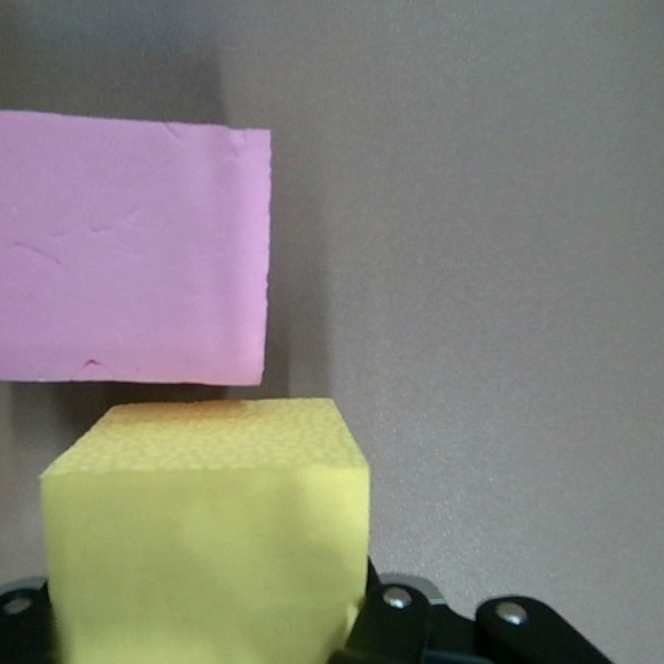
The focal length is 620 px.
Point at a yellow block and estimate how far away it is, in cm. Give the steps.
Position in the image: (207, 524)
Edge pixels: (46, 546), (367, 546)
Size in the image = 367 − 46 = 321 px
Real size ≈ 5.7 cm
Distance from the camera = focal length × real size ÷ size in the image = 620 × 5.7 ÷ 321 = 11.0 cm
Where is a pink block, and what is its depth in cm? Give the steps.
Position in the image: (126, 239)
Edge pixels: (123, 379), (129, 121)
Size in the image = √((129 − 123)² + (379 − 121)²) = 258 px
Real size ≈ 5.9 cm
Distance from the camera = focal length × real size ÷ size in the image = 620 × 5.9 ÷ 258 = 14.2 cm
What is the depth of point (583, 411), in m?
0.20
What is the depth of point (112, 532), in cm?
10.7
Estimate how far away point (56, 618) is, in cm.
11.0
